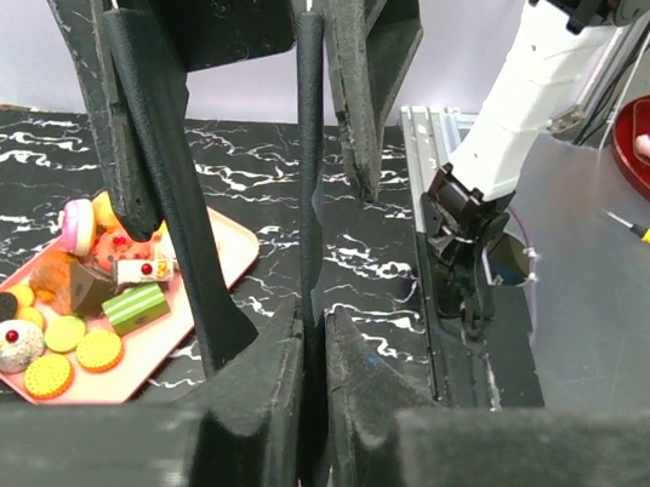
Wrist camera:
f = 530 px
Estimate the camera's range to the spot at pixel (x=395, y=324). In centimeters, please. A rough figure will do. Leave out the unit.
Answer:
62
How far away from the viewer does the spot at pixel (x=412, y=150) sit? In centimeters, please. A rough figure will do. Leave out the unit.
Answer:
81
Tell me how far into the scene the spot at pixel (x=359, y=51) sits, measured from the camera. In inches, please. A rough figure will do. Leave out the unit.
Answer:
4
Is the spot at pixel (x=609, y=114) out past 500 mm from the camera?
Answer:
Yes.
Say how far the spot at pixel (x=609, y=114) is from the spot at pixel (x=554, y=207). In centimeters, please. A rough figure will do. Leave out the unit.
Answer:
20
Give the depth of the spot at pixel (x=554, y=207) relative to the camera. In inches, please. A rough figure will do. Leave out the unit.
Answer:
30
